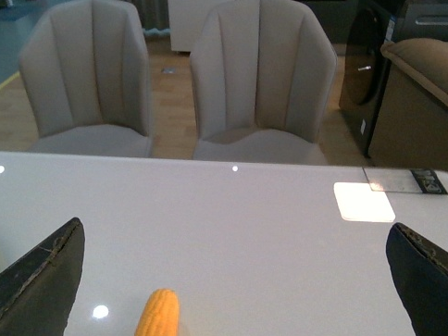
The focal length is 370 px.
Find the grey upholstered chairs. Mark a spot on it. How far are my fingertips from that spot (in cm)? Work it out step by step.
Where the fingertips would meet: pixel (233, 234), depth ≈ 10.0 cm
Grey upholstered chairs: pixel (88, 64), depth ≈ 131.4 cm
Ahead = object depth - fingertip depth = 131.4 - 10.0 = 121.4 cm
Right of the fingertips ≈ -42.1 cm
Down from the fingertips ≈ -33.5 cm
Distance = √(ahead² + right² + down²) = √(121.4² + (-42.1)² + (-33.5)²) = 132.8 cm
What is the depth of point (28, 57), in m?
1.251
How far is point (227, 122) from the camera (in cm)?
134.2
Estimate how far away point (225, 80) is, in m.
1.245
